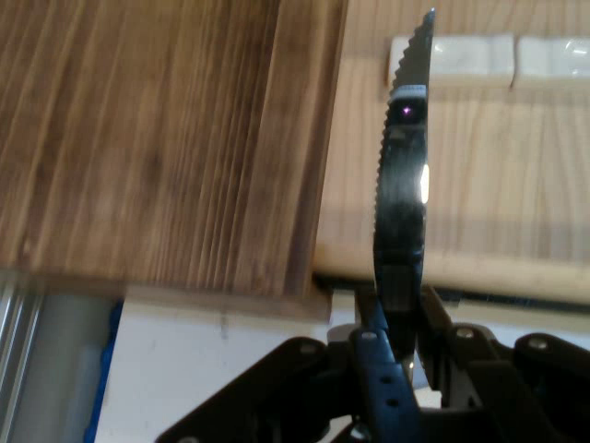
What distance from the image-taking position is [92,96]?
1.433ft

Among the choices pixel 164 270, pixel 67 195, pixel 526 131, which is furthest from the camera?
pixel 526 131

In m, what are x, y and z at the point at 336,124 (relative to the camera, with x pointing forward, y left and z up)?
(0.511, -0.037, 0.089)

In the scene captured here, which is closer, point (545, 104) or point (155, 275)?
point (155, 275)

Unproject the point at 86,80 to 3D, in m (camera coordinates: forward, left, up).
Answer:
(0.442, 0.164, 0.110)

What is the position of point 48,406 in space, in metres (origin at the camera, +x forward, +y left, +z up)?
(0.614, 0.269, -0.203)

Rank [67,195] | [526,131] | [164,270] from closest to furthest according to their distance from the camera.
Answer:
[164,270] < [67,195] < [526,131]

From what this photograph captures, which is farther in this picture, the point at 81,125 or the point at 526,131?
the point at 526,131

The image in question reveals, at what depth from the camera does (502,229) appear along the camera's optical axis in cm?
46.3

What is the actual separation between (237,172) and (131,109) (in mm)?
104

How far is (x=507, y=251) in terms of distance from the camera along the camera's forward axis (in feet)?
1.50

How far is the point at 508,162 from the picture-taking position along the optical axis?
0.48 metres

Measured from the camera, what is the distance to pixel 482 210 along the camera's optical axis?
1.543 feet

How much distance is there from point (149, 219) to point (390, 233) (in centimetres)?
26.9

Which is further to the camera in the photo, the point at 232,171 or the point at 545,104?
the point at 545,104

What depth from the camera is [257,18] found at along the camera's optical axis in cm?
42.7

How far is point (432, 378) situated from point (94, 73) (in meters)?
0.39

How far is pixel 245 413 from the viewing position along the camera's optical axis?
0.346 feet

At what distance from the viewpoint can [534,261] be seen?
1.484 feet

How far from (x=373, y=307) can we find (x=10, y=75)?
41.1cm

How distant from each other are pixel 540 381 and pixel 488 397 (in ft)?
0.12

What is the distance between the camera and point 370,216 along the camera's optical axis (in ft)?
1.59

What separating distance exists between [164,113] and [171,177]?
0.05 meters
